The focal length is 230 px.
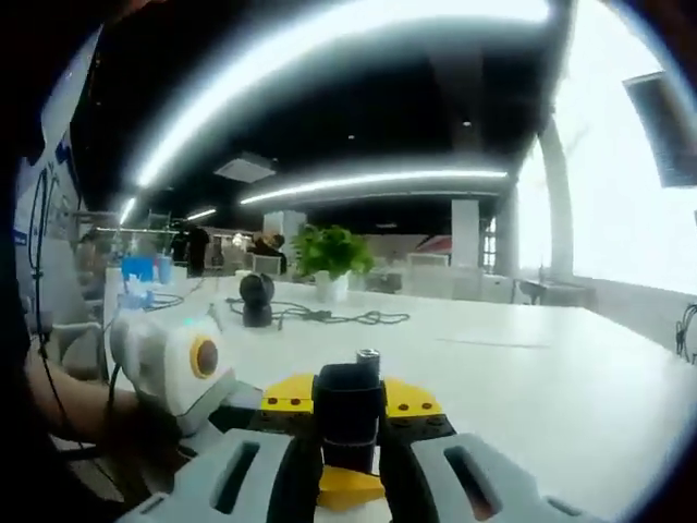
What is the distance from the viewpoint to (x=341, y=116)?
228.6cm

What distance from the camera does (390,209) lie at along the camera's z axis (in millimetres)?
4798

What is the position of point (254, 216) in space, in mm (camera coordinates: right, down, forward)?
(-2283, -1149, 4569)

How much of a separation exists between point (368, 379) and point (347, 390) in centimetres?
1.2

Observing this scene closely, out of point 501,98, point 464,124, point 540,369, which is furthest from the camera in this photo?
point 464,124

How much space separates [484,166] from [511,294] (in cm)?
215.6

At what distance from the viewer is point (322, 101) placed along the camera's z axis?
2.017 metres

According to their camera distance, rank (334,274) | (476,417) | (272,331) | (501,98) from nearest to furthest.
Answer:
(476,417)
(272,331)
(334,274)
(501,98)

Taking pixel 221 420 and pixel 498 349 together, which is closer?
pixel 221 420

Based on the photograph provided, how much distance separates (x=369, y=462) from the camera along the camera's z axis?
0.095 meters

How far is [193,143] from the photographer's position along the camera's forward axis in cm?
233.4

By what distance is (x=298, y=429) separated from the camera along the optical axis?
0.061 metres

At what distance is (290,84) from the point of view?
167.9 centimetres

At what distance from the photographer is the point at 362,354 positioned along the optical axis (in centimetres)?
24.5

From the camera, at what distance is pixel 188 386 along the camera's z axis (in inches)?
3.91

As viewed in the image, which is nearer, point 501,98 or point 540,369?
point 540,369

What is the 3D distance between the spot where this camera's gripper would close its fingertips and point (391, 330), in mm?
471

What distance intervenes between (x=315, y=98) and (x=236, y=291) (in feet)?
7.087

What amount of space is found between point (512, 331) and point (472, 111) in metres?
2.535

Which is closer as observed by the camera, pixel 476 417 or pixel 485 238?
pixel 476 417

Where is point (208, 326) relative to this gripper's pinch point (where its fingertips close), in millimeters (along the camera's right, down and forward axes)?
(-118, -15, 7)

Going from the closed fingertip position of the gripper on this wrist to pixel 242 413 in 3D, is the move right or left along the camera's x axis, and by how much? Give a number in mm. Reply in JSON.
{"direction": "left", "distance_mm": 97}

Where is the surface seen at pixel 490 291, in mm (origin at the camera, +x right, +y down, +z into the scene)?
(1472, 252, 2283)

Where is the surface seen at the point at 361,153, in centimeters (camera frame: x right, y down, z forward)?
(2.7, -173.5, 314.8)

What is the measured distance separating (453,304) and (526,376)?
65.4cm

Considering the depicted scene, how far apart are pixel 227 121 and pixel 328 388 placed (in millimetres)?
3209

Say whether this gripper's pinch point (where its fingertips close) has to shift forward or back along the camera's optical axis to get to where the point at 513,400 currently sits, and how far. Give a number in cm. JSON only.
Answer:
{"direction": "forward", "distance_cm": 10.0}
